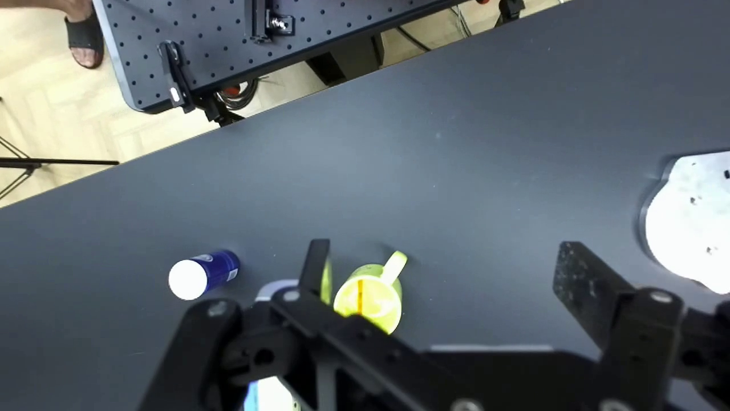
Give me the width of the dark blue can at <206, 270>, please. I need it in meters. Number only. 0.049
